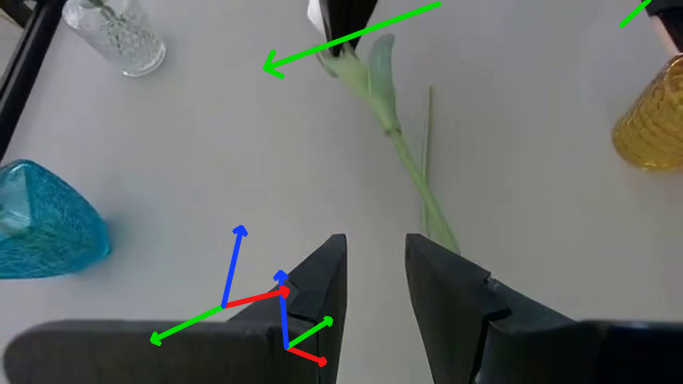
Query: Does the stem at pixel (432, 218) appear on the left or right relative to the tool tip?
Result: I'm going with right.
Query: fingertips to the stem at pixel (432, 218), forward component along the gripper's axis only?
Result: Still 6.9 inches.
